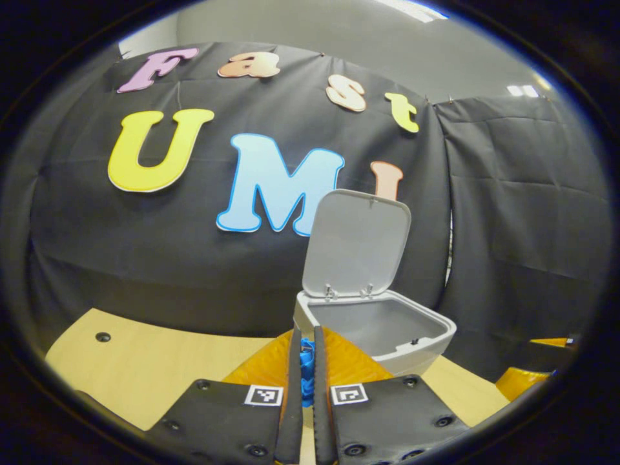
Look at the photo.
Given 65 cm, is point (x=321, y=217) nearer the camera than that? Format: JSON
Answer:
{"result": true}
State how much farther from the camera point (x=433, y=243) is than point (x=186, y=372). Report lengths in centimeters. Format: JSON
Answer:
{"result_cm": 53.9}
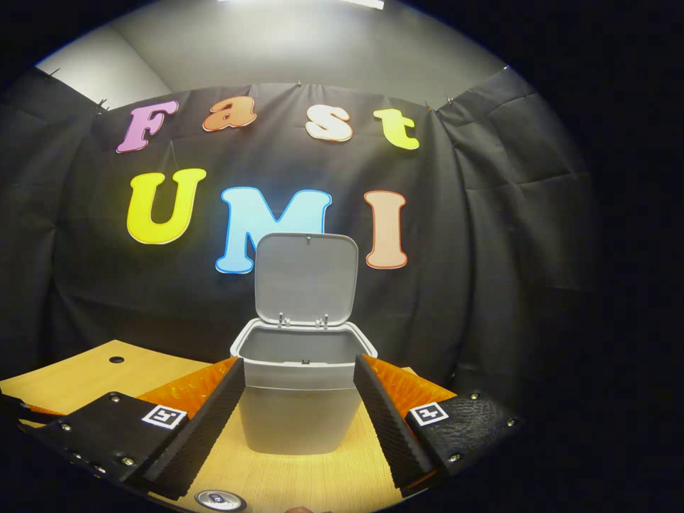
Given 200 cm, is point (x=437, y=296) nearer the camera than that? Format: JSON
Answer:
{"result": true}
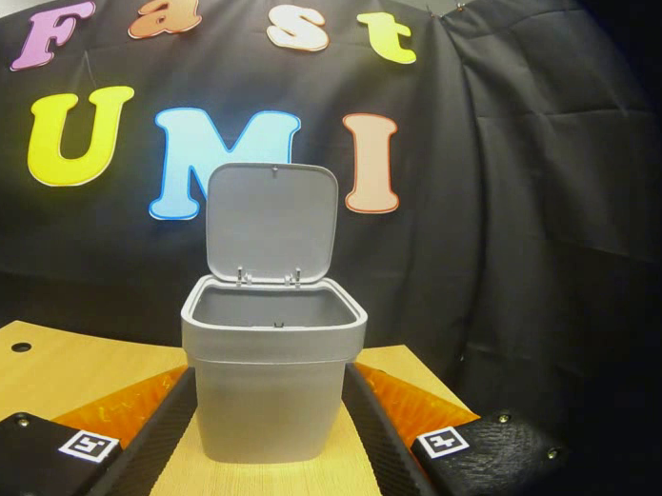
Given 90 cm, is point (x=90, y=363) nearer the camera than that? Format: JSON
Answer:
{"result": true}
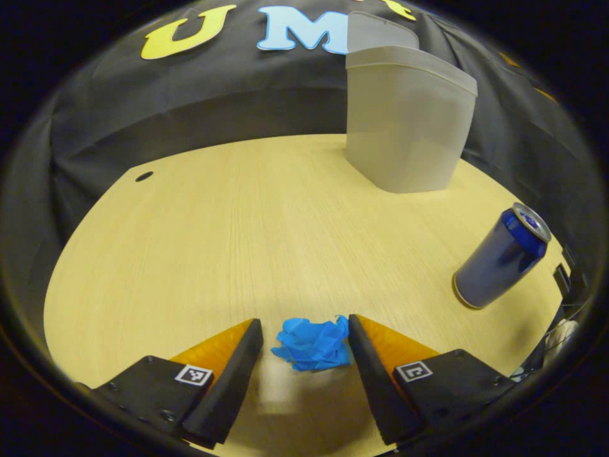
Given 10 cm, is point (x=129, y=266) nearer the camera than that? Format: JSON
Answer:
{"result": false}
